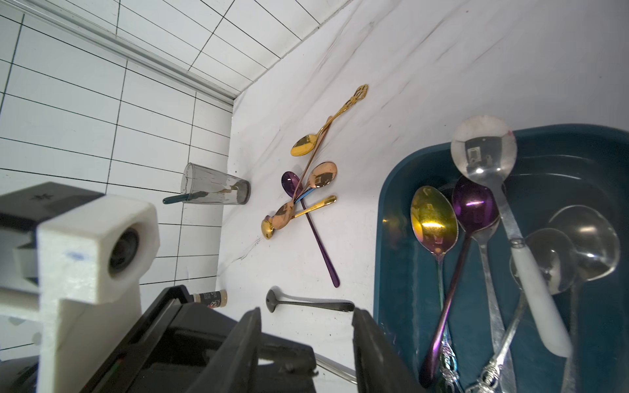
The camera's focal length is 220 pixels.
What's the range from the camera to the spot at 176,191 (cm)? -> 62
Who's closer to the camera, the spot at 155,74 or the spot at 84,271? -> spot at 84,271
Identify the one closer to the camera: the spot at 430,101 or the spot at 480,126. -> spot at 480,126
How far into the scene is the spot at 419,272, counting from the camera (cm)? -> 24
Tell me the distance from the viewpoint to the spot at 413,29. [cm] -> 29
